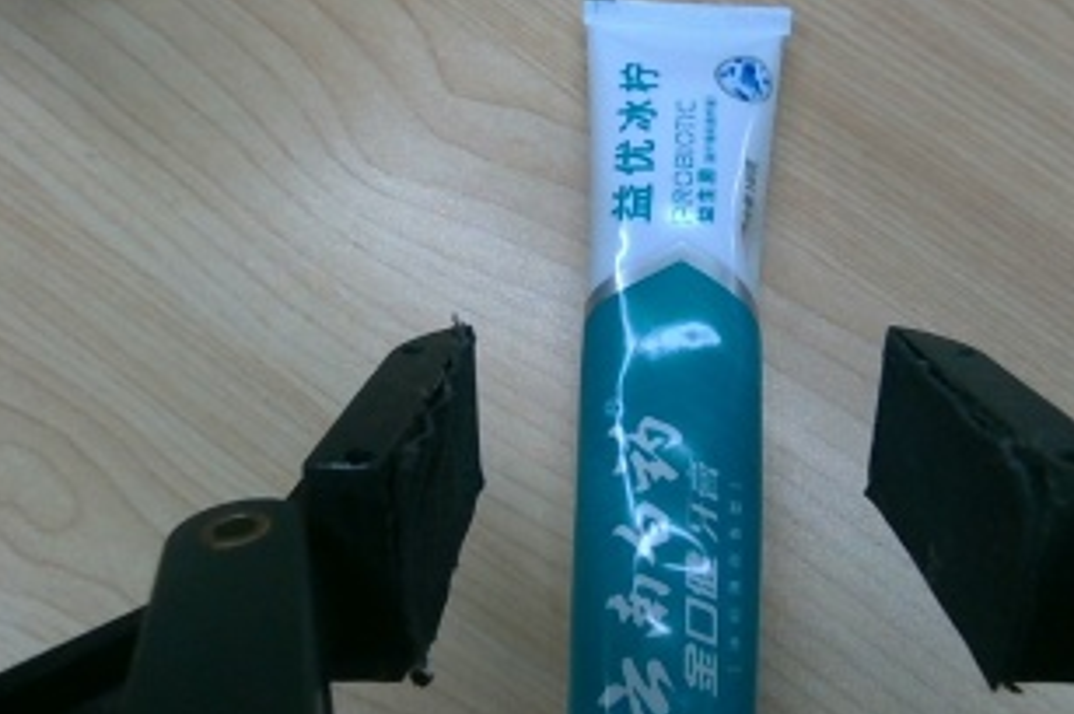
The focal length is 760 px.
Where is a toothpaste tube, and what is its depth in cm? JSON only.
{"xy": [683, 57], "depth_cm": 16.1}
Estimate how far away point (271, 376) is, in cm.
15.8
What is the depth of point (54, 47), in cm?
17.6
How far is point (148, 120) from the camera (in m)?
0.172
